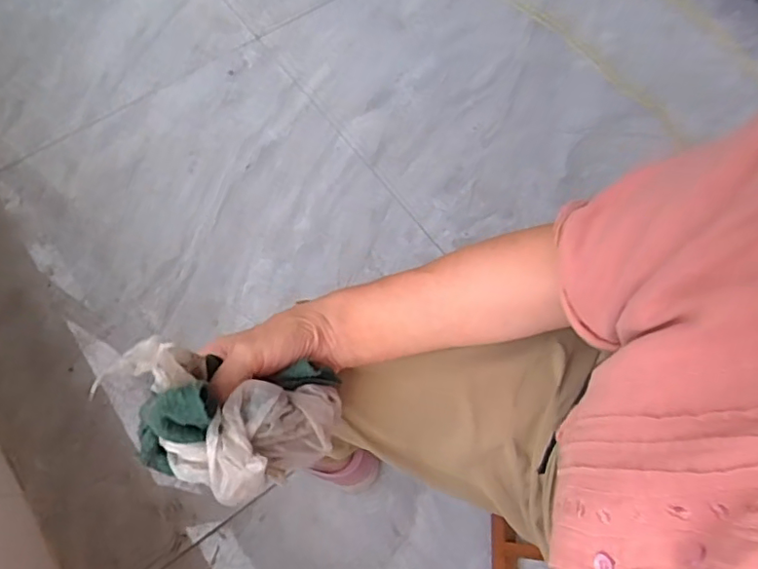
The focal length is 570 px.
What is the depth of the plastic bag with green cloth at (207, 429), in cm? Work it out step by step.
Edge pixels: (90, 388), (334, 427)
Real span ≈ 16.0 cm
Apparent span = √((334 - 90)² + (427 - 388)²) = 247 px
Distance from the camera = focal length · real span / apparent span = 570 · 16.0 / 247 = 36.9 cm
